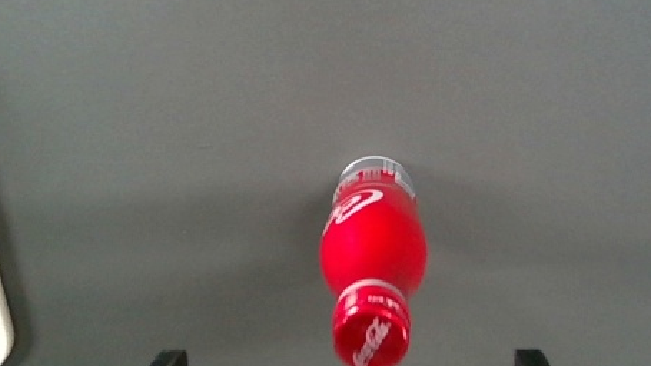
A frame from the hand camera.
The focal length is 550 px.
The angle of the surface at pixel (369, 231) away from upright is 19 degrees.
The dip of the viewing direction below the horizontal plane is 75 degrees.
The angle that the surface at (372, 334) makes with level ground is 1 degree.
